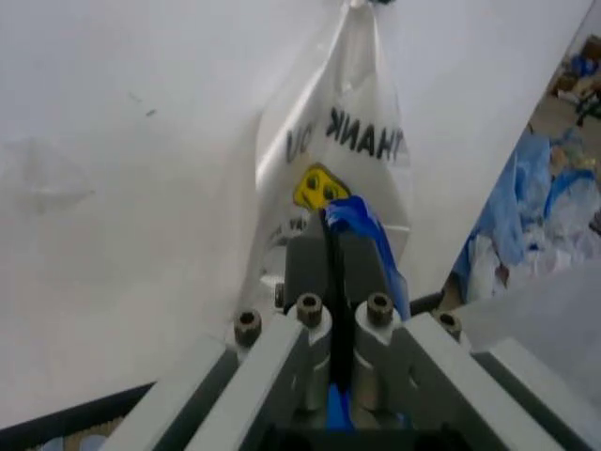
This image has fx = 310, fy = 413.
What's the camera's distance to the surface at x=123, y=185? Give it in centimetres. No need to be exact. Somewhere near 37 centimetres.
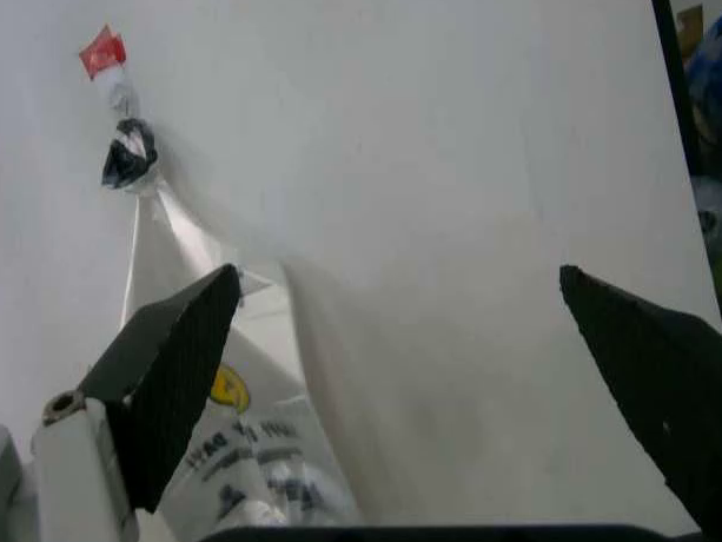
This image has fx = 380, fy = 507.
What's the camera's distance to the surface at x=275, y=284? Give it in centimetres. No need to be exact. Somewhere near 40 centimetres.
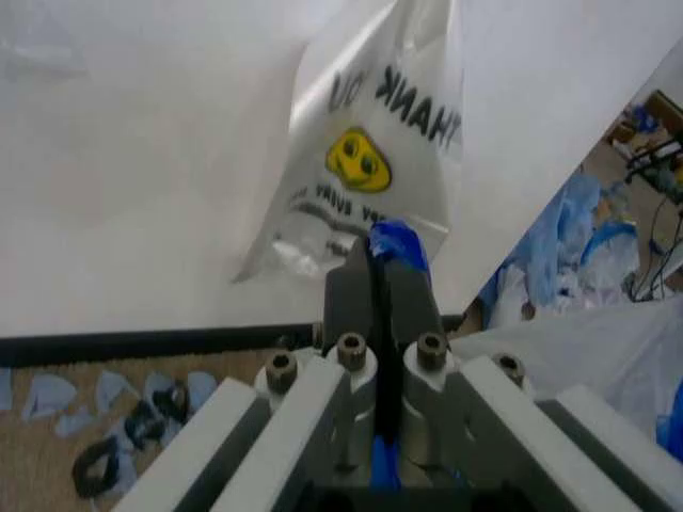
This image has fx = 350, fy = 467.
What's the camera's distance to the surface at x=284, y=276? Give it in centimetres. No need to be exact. Somewhere near 59 centimetres.
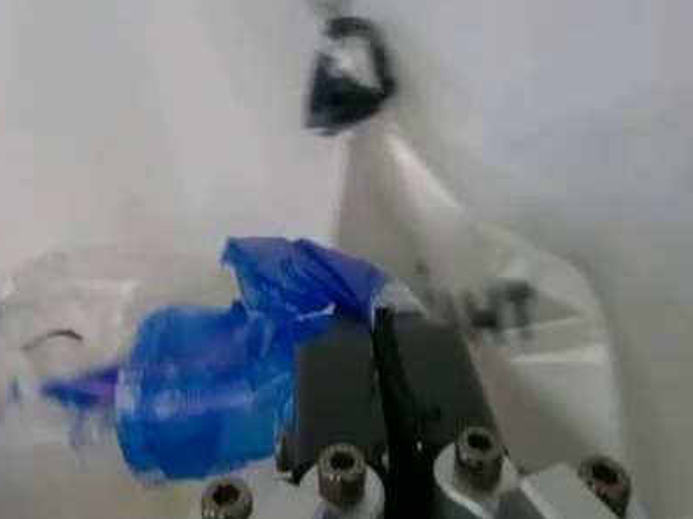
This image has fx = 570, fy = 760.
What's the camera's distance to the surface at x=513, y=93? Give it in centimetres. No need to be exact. Somewhere near 41 centimetres.
